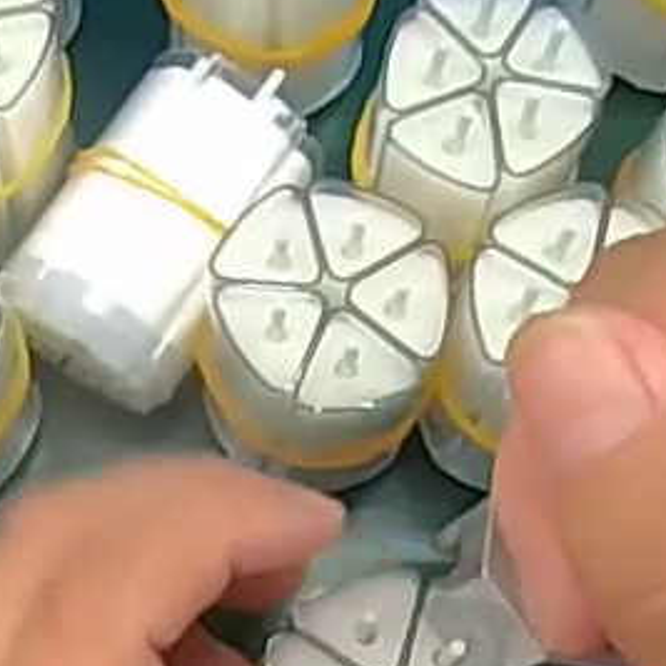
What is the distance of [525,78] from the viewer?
25.2 cm

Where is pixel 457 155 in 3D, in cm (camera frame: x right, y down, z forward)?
(2.0, -2.9, 25.0)

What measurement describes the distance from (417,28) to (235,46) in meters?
0.042

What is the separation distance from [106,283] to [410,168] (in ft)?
0.185

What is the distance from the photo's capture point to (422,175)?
0.251 m

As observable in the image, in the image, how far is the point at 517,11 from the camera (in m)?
0.256

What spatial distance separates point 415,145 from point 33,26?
68 mm

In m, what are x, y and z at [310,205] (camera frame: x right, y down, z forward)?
(-0.004, -0.021, 0.239)

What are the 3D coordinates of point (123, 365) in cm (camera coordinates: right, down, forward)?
(-3.7, 0.6, 25.5)

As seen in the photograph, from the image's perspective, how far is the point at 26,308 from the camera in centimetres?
25.2

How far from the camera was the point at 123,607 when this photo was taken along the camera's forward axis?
0.186 metres

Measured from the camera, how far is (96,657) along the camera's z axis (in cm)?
18.3

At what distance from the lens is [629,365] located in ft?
0.483

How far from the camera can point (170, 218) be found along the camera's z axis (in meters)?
0.261

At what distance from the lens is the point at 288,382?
0.229 metres
